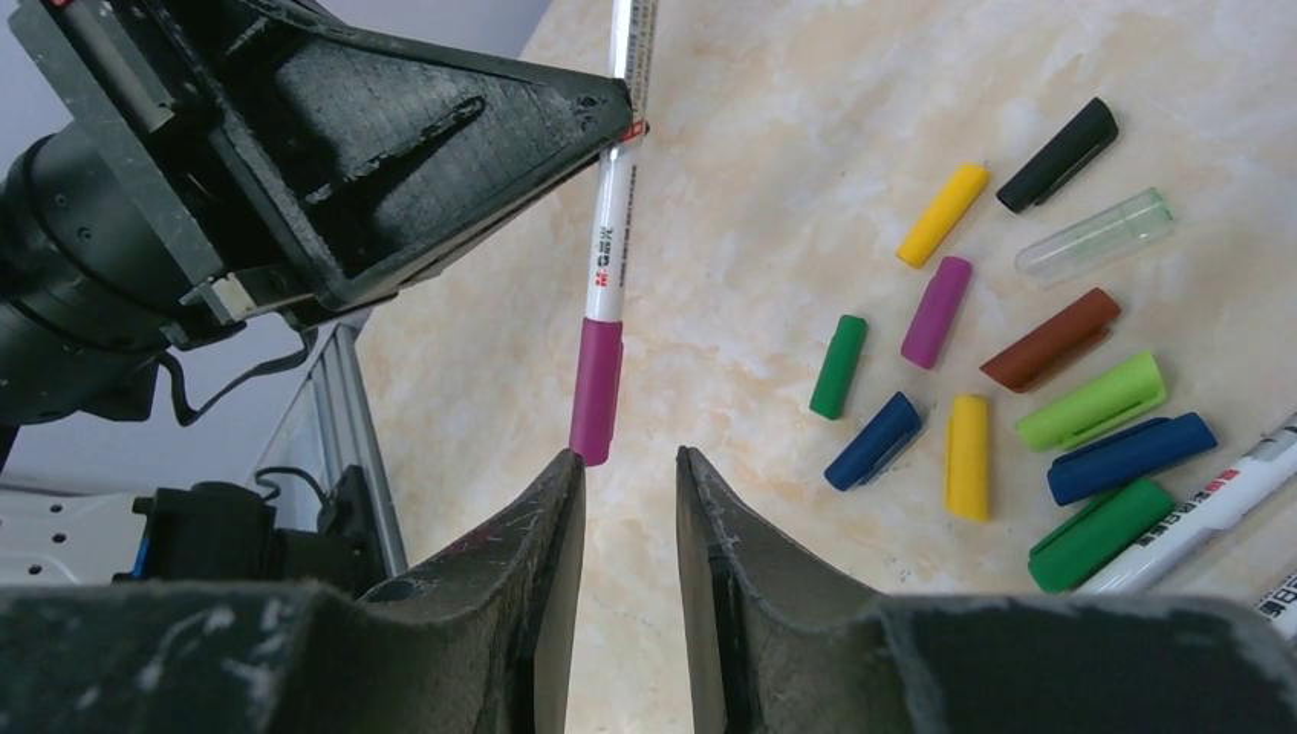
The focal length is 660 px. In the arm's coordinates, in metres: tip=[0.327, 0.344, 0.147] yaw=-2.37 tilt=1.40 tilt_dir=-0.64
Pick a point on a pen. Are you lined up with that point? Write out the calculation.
Pen: at (1213, 511)
Going straight down, the gripper lands at: (881, 551)
Offset right in the picture ≈ 0.095 m
Offset up in the picture ≈ -0.004 m
Picture right, in the arm's axes = (cos(yaw), sin(yaw)) = (cos(-2.37), sin(-2.37)) = (-0.717, -0.697)
Picture up, in the arm's axes = (-sin(yaw), cos(yaw)) = (0.697, -0.717)
Move = offset right · picture right + offset up · picture up = 0.095 · (-0.717, -0.697) + (-0.004) · (0.697, -0.717) = (-0.071, -0.063) m
New position = tip + move = (0.327, 0.344) + (-0.071, -0.063) = (0.256, 0.281) m
Length of the move = √((-0.071)² + (-0.063)²) = 0.095 m
Lined up (within 0.02 m)? 0.095 ≥ 0.02, so no
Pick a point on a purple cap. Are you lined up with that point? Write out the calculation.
Purple cap: at (942, 297)
Going straight down, the gripper lands at: (881, 551)
Offset right in the picture ≈ 0.043 m
Offset up in the picture ≈ 0.082 m
Picture right, in the arm's axes = (cos(yaw), sin(yaw)) = (cos(-2.37), sin(-2.37)) = (-0.717, -0.697)
Picture up, in the arm's axes = (-sin(yaw), cos(yaw)) = (0.697, -0.717)
Move = offset right · picture right + offset up · picture up = 0.043 · (-0.717, -0.697) + 0.082 · (0.697, -0.717) = (0.026, -0.089) m
New position = tip + move = (0.327, 0.344) + (0.026, -0.089) = (0.353, 0.255) m
Length of the move = √(0.026² + (-0.089)²) = 0.093 m
Lined up (within 0.02 m)? 0.093 ≥ 0.02, so no
